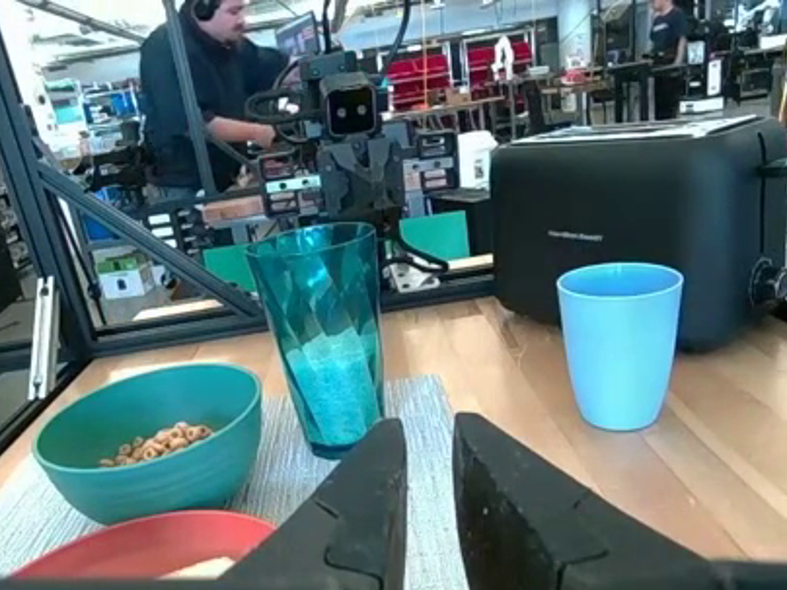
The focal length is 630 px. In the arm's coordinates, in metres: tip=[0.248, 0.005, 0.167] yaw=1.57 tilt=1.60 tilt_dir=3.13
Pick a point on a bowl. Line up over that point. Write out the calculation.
Bowl: pixel (203, 392)
Where the gripper would land: below the image
Gap right in the image ~ -0.147 m
Gap up in the image ~ 0.358 m
Image right, in the arm's axes = (cos(yaw), sin(yaw)) = (cos(1.57), sin(1.57)) = (0.001, 1.000)
Image up, in the arm's axes = (-sin(yaw), cos(yaw)) = (-1.000, 0.001)
Move = gap right * image right + gap up * image up = -0.147 * (0.001, 1.000) + 0.358 * (-1.000, 0.001) = (-0.358, -0.147) m
New position = tip + move = (0.248, 0.005) + (-0.358, -0.147) = (-0.110, -0.142) m
Length of the move = sqrt((-0.358)**2 + (-0.147)**2) = 0.387 m
Lined up to begin with (within 0.02 m)? 0.387 >= 0.02, so no
